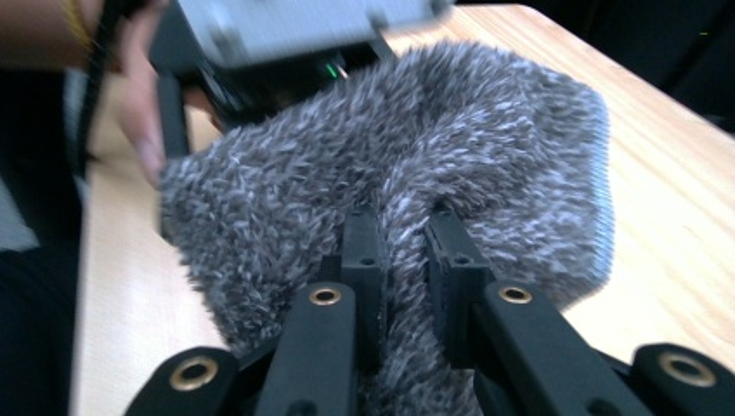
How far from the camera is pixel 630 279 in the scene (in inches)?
10.12

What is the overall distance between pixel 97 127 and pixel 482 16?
0.503 m

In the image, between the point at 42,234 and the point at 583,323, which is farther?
the point at 42,234

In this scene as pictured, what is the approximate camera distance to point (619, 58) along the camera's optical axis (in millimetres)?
1327

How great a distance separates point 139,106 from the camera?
131 millimetres

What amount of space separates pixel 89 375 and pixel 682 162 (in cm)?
49.1

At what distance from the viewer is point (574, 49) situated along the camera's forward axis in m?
0.509

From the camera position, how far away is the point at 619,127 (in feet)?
1.279

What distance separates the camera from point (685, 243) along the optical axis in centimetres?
28.7

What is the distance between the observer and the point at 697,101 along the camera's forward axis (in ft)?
4.550

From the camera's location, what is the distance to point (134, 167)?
0.879ft

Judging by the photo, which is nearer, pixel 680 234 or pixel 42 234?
pixel 680 234

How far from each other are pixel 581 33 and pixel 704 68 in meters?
0.407

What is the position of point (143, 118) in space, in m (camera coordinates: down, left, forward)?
(-0.031, 0.077, 0.129)

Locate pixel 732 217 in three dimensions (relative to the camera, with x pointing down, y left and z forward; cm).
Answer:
(0.7, -30.9, 31.5)

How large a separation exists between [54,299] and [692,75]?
175.3cm

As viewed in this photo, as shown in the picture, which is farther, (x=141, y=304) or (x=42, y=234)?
(x=42, y=234)
